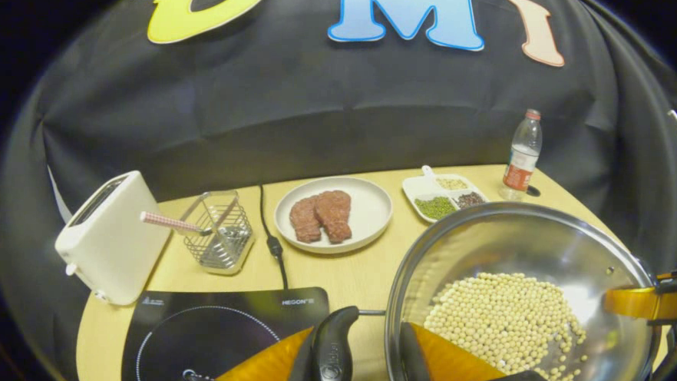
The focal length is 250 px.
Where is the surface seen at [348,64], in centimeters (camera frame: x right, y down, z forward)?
(1.4, -30.0, 44.7)

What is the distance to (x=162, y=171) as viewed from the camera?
0.52m

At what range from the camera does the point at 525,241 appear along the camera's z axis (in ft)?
0.65

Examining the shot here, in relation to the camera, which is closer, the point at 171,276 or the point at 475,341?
the point at 475,341

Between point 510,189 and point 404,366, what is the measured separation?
492 mm

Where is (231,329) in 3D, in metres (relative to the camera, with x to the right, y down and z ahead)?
(-0.118, 0.161, 0.202)

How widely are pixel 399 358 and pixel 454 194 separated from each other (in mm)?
425

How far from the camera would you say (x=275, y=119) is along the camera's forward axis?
502 mm

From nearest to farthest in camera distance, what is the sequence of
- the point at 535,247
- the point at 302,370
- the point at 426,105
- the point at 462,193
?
the point at 302,370
the point at 535,247
the point at 462,193
the point at 426,105

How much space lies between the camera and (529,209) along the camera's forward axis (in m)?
0.19

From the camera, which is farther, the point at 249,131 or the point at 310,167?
the point at 310,167

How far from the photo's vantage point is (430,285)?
0.18 meters

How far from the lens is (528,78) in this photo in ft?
1.47

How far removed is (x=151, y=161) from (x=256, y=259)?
17.04 inches

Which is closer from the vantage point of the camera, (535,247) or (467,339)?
(467,339)

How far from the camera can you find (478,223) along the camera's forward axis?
0.20 meters

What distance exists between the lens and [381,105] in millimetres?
507

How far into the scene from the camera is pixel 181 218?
0.31 meters

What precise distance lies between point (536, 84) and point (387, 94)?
0.46m

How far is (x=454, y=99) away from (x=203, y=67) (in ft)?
1.86

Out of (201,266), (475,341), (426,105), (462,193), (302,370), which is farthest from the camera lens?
(426,105)

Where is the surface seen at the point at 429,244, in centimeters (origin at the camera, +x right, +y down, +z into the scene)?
(6.9, 4.6, 17.3)

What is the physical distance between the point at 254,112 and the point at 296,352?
1.665 ft
